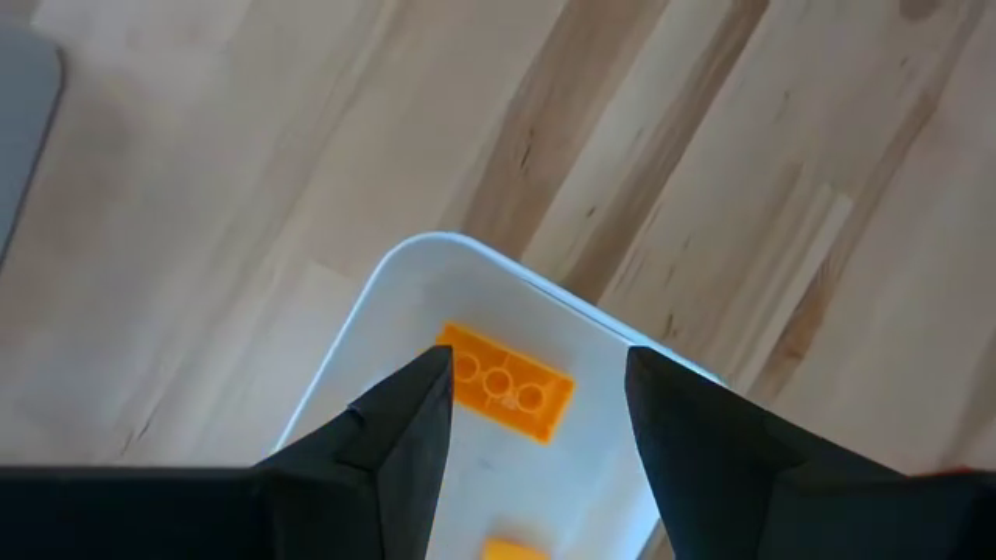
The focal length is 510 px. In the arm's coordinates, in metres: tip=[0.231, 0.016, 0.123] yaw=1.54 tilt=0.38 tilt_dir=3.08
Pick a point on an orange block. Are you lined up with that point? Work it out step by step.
Orange block: pixel (514, 389)
Going straight down, the gripper lands at: (520, 331)
Gap right in the image ≈ -0.003 m
Gap up in the image ≈ -0.024 m
Image right, in the arm's axes = (cos(yaw), sin(yaw)) = (cos(1.54), sin(1.54)) = (0.031, 1.000)
Image up, in the arm's axes = (-sin(yaw), cos(yaw)) = (-1.000, 0.031)
Move = gap right × image right + gap up × image up = -0.003 × (0.031, 1.000) + (-0.024) × (-1.000, 0.031) = (0.024, -0.004) m
Target = tip + move = (0.231, 0.016) + (0.024, -0.004) = (0.255, 0.012) m
Distance to move = √(0.024² + (-0.004)²) = 0.024 m
Lined up (within 0.02 m)? 0.024 ≥ 0.02, so no
